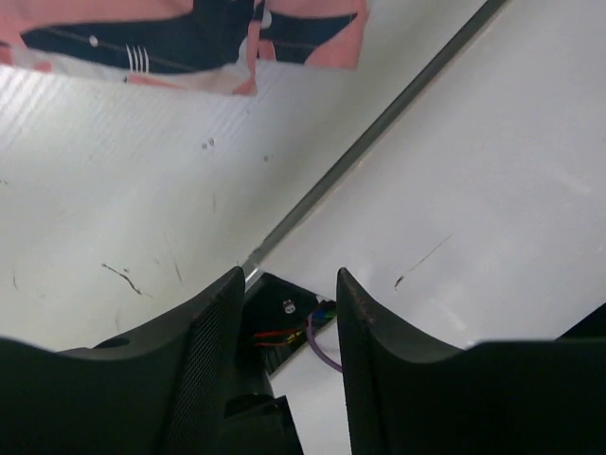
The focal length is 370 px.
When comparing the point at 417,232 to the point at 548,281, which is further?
the point at 548,281

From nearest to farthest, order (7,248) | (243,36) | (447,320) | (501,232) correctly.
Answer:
1. (243,36)
2. (7,248)
3. (501,232)
4. (447,320)

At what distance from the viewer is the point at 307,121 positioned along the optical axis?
0.817 feet

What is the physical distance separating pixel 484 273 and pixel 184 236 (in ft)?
1.119

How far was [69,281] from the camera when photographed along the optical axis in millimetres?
262

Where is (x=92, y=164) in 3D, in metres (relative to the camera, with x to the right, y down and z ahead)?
(-0.125, -0.040, 0.220)

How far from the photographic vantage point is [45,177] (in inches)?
8.48

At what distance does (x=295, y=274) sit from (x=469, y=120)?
186mm

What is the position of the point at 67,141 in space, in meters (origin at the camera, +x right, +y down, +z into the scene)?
(-0.133, -0.050, 0.208)

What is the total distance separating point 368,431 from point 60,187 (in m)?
0.228

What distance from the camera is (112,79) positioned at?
0.645 ft

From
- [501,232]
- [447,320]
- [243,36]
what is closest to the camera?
[243,36]

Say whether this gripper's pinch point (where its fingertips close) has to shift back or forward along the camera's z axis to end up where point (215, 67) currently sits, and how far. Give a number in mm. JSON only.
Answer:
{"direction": "forward", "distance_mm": 54}

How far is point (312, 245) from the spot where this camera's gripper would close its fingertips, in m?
0.161

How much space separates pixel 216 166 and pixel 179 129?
0.111 feet

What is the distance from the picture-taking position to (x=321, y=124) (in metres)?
0.253

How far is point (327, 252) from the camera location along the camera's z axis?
32.1 centimetres

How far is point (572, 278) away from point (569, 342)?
0.603 metres

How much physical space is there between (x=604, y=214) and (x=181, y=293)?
1.600ft

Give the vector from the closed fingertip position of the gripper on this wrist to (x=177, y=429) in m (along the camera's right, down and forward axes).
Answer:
(-0.018, 0.022, -0.078)

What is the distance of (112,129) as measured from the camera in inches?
8.34

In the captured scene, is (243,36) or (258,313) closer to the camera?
(243,36)

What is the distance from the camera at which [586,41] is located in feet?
0.905

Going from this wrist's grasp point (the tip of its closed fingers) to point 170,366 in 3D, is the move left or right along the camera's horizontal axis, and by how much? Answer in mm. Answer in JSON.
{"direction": "left", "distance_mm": 17}

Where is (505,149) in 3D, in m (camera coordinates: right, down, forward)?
(0.173, -0.070, 0.317)

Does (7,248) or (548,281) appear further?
(548,281)

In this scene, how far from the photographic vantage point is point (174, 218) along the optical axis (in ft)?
0.853
